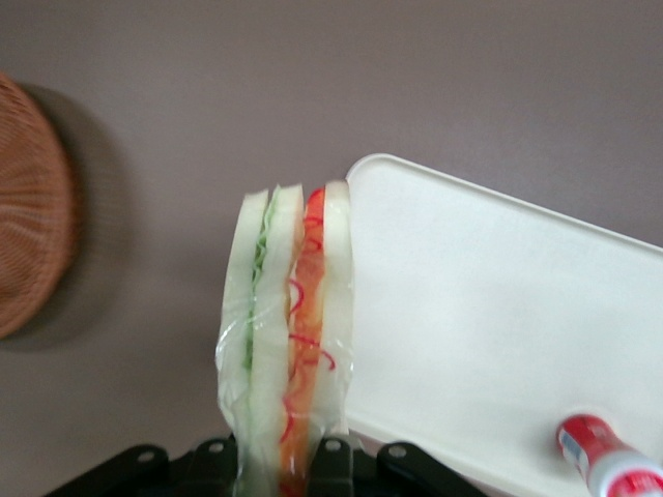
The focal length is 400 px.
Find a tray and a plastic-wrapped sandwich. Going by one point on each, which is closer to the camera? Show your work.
Tray: at (510, 315), depth ≈ 37.6 cm
Plastic-wrapped sandwich: at (284, 354), depth ≈ 13.6 cm
Compare the depths: 13.6 < 37.6
Closer: plastic-wrapped sandwich
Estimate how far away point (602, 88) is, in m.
0.354
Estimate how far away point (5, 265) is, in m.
0.418
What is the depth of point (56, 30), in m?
0.417
